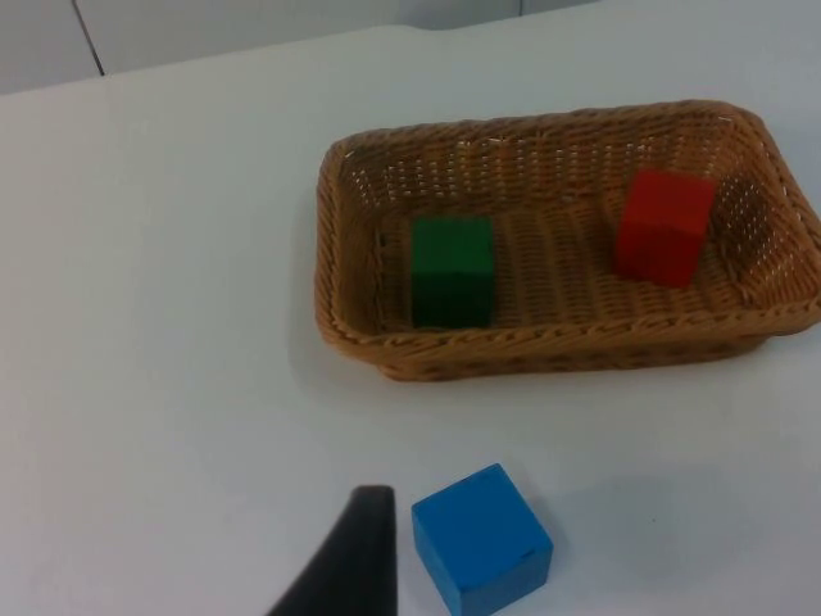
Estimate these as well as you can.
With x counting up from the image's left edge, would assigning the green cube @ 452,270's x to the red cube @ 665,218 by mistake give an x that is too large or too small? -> too small
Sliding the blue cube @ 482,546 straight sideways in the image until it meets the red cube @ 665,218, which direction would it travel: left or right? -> right
